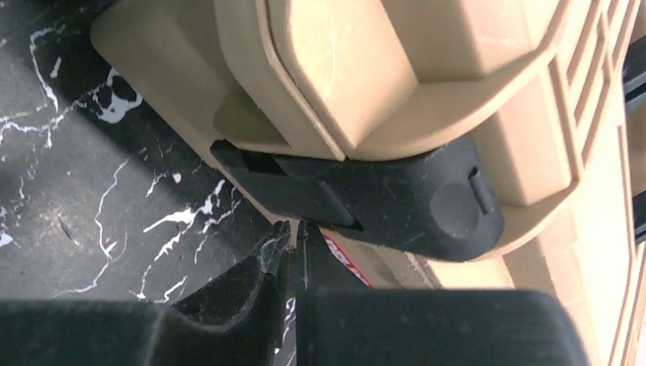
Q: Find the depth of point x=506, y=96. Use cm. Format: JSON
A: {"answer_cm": 10.8}
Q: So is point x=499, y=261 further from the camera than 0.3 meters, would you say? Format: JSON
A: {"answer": false}
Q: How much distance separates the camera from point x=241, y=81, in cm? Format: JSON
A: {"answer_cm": 11.4}
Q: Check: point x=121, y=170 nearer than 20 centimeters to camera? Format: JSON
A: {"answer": false}
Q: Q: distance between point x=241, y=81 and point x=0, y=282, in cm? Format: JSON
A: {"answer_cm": 18.2}
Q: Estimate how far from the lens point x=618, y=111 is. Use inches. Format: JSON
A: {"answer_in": 7.2}
